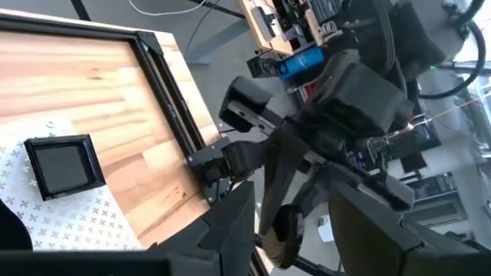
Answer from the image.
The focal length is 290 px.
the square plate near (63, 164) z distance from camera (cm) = 30.0
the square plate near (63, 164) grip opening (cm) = 6.2
